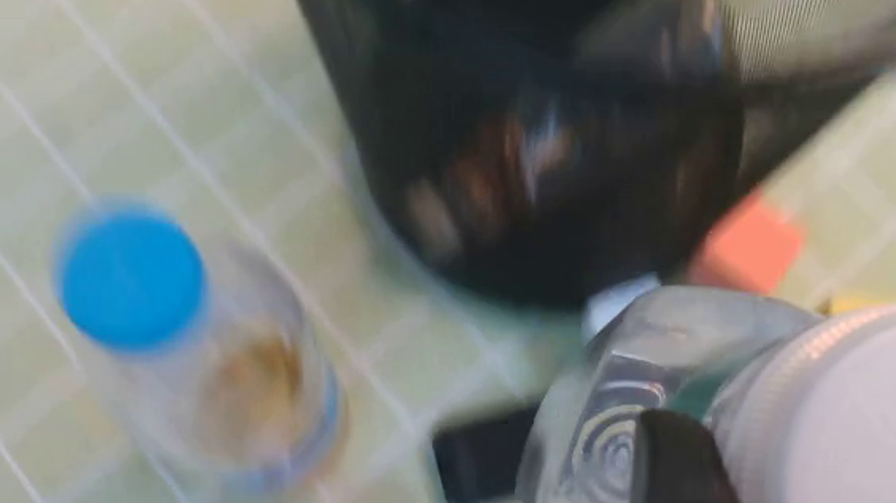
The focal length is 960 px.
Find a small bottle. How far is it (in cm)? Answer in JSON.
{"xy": [210, 365], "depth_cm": 24.8}
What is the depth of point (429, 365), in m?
0.432
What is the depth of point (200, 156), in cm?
45.4
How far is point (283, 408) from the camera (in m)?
0.299
